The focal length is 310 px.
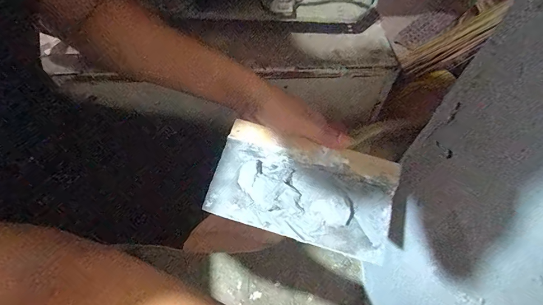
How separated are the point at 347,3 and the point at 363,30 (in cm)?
5.0

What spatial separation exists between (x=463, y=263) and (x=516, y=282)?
7.1cm

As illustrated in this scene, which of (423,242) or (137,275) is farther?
(423,242)

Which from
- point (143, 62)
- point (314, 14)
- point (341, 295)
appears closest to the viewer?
point (143, 62)

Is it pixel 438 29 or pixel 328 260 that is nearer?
pixel 328 260

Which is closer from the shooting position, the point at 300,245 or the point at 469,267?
the point at 469,267

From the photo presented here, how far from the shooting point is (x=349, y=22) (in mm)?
497

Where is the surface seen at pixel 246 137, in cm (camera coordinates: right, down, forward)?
(-2.9, -1.8, 36.6)

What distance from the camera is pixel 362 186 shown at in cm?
35.1

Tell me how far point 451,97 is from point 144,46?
0.38m

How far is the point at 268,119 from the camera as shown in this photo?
383 mm

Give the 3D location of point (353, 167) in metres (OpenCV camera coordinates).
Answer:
(0.093, 0.017, 0.357)

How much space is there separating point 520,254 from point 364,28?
0.37 metres

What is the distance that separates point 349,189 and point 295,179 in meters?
0.06

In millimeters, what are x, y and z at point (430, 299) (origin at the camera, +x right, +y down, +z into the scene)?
(194, 180, 382)

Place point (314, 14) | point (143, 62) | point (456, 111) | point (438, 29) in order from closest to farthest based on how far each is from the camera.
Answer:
point (456, 111) < point (143, 62) < point (314, 14) < point (438, 29)

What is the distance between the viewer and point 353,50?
49.4cm

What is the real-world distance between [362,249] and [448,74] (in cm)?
45.6

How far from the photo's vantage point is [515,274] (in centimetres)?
27.7

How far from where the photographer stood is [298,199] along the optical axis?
13.51 inches

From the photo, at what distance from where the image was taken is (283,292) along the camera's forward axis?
65.4 cm

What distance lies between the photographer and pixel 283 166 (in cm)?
36.1

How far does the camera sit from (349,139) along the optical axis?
36.4 centimetres
